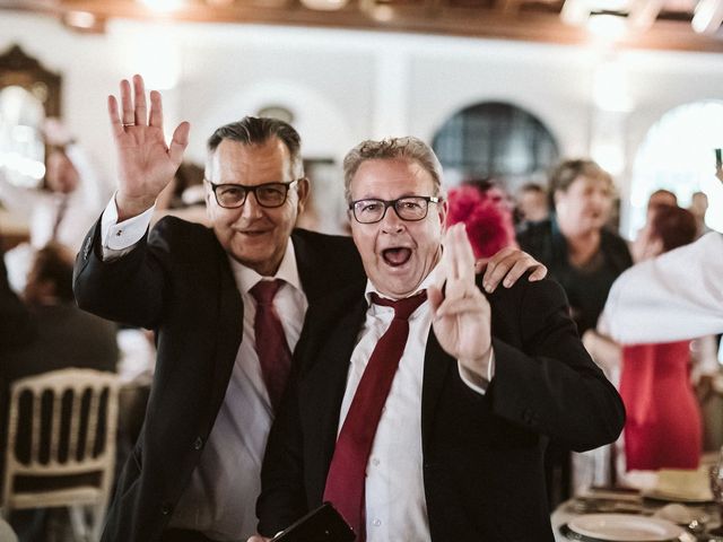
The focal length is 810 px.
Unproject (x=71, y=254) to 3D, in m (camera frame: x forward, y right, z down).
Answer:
(4.45, -1.59, -0.09)

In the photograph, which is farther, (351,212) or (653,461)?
(653,461)

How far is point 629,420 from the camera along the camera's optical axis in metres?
3.15

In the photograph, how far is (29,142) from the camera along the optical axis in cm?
918

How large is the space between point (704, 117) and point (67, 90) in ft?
26.2

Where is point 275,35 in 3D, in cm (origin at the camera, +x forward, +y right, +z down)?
(980, -104, -284)

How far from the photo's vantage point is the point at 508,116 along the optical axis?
10.5 m

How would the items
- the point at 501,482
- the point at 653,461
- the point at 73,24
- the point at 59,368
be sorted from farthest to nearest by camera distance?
1. the point at 73,24
2. the point at 59,368
3. the point at 653,461
4. the point at 501,482

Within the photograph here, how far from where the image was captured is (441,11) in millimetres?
9414

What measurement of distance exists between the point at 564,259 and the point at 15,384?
9.12 ft

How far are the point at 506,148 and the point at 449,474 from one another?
31.0 feet

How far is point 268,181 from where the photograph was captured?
2.03 metres

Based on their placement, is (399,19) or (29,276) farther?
(399,19)

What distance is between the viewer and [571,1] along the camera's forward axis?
29.8 feet

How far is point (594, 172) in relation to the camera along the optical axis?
3723 mm

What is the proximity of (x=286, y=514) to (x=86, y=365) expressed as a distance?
2883 mm

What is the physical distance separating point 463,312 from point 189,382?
29.4 inches

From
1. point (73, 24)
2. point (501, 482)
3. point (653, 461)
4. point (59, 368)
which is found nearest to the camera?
point (501, 482)

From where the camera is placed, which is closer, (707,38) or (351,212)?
(351,212)

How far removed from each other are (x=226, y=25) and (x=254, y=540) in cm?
884

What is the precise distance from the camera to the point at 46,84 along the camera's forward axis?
926 cm

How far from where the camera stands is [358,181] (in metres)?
1.80

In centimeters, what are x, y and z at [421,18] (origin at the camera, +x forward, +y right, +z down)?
(948, 71, -295)
